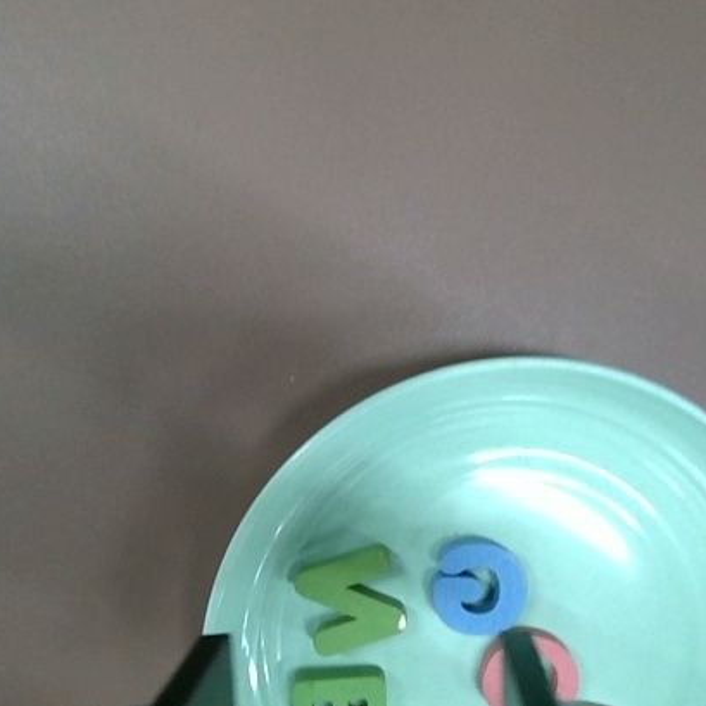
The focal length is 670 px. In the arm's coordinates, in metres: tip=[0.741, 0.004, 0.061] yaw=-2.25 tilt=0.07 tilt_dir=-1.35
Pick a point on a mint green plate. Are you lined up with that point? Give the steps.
Mint green plate: at (660, 544)
Spot straight below the gripper: (368, 592)
Offset right in the picture ≈ 0.096 m
Offset up in the picture ≈ 0.013 m
Picture right, in the arm's axes = (cos(yaw), sin(yaw)) = (cos(-2.25), sin(-2.25)) = (-0.628, -0.778)
Picture up, in the arm's axes = (-sin(yaw), cos(yaw)) = (0.778, -0.628)
Move = offset right × picture right + offset up × picture up = 0.096 × (-0.628, -0.778) + 0.013 × (0.778, -0.628) = (-0.050, -0.083) m
New position = tip + move = (0.741, 0.004) + (-0.050, -0.083) = (0.691, -0.079) m
Length of the move = √((-0.050)² + (-0.083)²) = 0.097 m
Lined up (within 0.02 m)? 0.097 ≥ 0.02, so no
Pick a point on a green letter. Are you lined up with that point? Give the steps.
Green letter: at (373, 617)
Spot straight below the gripper: (368, 592)
Offset right in the picture ≈ 0.001 m
Offset up in the picture ≈ -0.008 m
Picture right, in the arm's axes = (cos(yaw), sin(yaw)) = (cos(-2.25), sin(-2.25)) = (-0.628, -0.778)
Picture up, in the arm's axes = (-sin(yaw), cos(yaw)) = (0.778, -0.628)
Move = offset right × picture right + offset up × picture up = 0.001 × (-0.628, -0.778) + (-0.008) × (0.778, -0.628) = (-0.007, 0.004) m
New position = tip + move = (0.741, 0.004) + (-0.007, 0.004) = (0.734, 0.008) m
Length of the move = √((-0.007)² + 0.004²) = 0.008 m
Lined up (within 0.02 m)? 0.008 < 0.02, so yes
